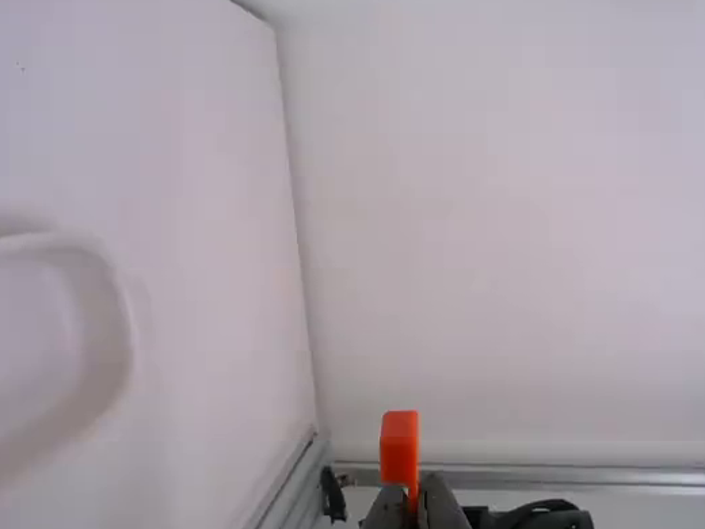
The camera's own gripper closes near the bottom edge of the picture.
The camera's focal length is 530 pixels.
quick check: the shallow white dish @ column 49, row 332 left or right of the tool tip
=> Left, no doubt.
The shallow white dish: how far in front of the fingers, along the direction the hand points?
=> Roughly 26.8 cm ahead of the tips.
